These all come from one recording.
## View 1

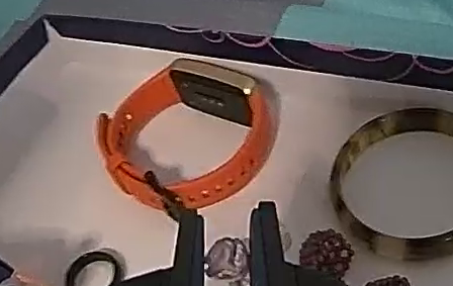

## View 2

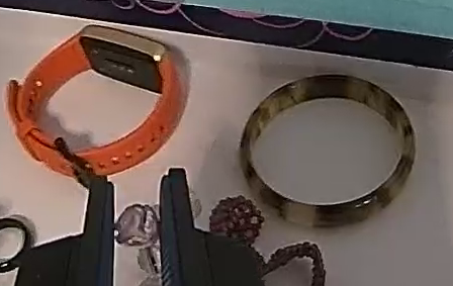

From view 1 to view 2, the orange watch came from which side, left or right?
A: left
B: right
B
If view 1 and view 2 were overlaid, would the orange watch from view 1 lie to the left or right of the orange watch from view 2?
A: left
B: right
B
